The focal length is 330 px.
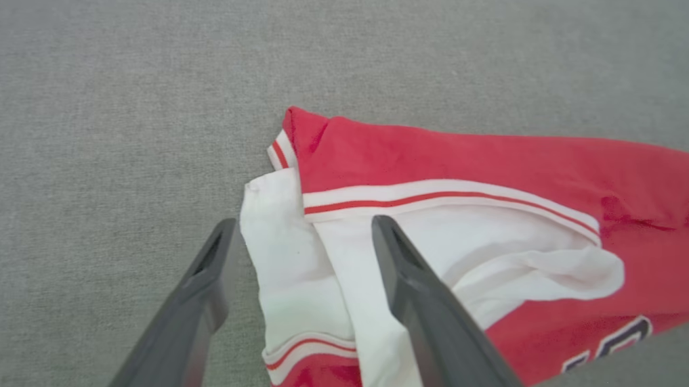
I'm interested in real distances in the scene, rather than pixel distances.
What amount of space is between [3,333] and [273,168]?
15.9 cm

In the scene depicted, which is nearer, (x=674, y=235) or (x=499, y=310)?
(x=499, y=310)

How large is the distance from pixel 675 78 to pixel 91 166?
44.4 cm

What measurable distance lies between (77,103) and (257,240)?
152 mm

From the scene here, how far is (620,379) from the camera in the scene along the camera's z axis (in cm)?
19.9

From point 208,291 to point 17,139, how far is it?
206 mm

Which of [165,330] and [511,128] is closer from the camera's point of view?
[165,330]

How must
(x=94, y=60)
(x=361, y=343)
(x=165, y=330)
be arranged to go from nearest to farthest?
(x=165, y=330), (x=361, y=343), (x=94, y=60)

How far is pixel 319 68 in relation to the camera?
0.228 meters

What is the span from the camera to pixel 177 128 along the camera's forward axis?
0.640 feet

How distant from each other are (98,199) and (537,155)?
0.858 ft

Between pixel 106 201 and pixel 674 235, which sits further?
pixel 674 235

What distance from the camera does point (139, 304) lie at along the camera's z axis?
0.159 metres

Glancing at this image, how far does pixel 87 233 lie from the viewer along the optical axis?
0.542 ft

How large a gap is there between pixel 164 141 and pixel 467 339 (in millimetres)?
191

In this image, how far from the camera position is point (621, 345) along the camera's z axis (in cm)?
20.1

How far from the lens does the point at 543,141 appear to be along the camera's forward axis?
0.221 m

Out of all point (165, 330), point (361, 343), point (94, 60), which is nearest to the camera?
point (165, 330)

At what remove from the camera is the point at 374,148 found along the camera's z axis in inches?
7.71

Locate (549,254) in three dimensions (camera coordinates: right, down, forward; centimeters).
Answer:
(10.8, 3.2, 18.8)

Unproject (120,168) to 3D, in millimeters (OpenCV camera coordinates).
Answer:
(-131, -15, 180)

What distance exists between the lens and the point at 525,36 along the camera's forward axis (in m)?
0.273

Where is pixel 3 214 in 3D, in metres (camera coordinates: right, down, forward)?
(-0.188, 0.012, 0.161)
